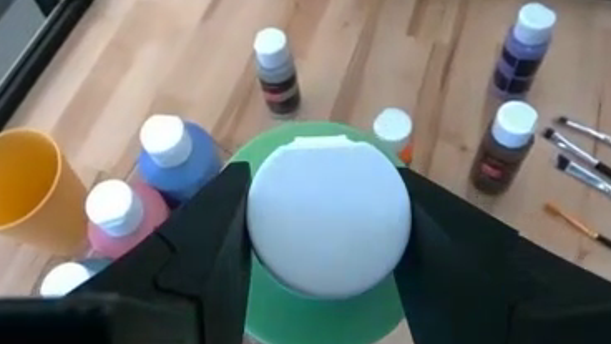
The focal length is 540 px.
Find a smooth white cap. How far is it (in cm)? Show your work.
Location: (112, 203)
Endpoints: (93, 186), (136, 229)
Apparent size = √((136 − 93)² + (229 − 186)²) = 61 px
Actual size ≈ 3.4 cm
Depth = focal length × actual size / apparent size = 540 × 3.4 / 61 = 30.1 cm
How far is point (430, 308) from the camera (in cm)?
8.2
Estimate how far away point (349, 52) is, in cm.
54.6
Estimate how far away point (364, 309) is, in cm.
10.9
